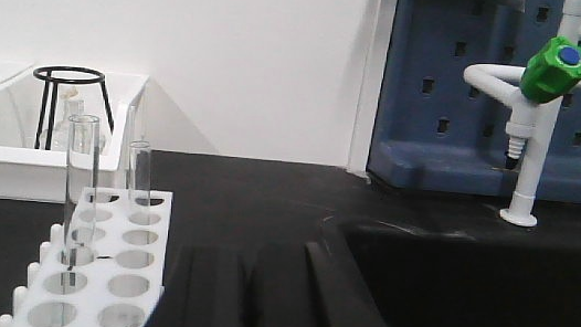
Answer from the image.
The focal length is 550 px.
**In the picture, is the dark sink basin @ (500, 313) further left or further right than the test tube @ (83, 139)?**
Right.

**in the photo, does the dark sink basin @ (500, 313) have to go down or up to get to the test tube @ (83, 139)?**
Up.

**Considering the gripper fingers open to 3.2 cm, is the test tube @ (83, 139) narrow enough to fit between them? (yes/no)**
Yes.

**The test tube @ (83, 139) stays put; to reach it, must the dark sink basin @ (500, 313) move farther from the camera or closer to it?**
Closer.

